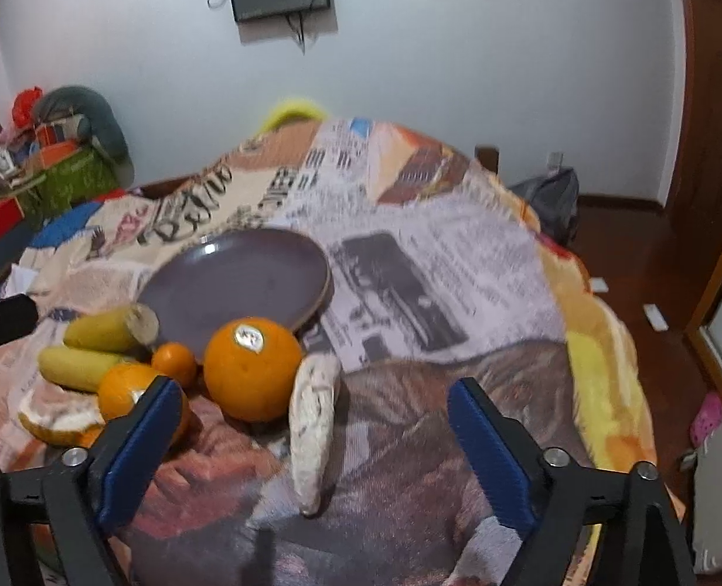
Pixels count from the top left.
1. Depth to pixel 293,578, please. (Unit: centimeters) Just the number.
13.5
2. Camera-to-pixel 161,241 range? (Unit: centimeters) Just the number.
43.6
3. So how far away from us is pixel 545,103 in this picture? (Unit: centimeters) Just the number.
136.5
4. dist pixel 179,52 to pixel 161,241? (Unit: centimeters) Just the number.
134.1
5. I'd like to know the distance between pixel 545,103 and pixel 50,399. (Unit: centimeters) Just the number.
188.1
6. Could you figure out which of pixel 179,52 and pixel 278,333 is farther away?
pixel 179,52
